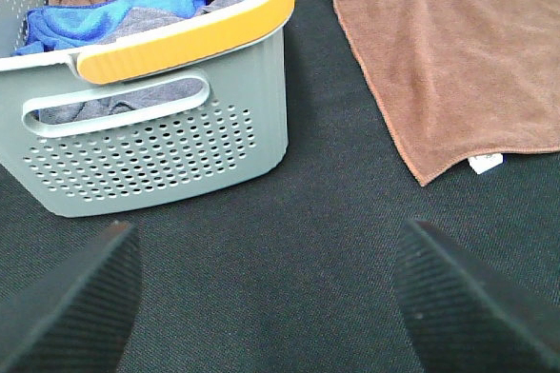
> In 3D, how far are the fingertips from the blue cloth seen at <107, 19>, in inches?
I'd put it at 16.3 in.
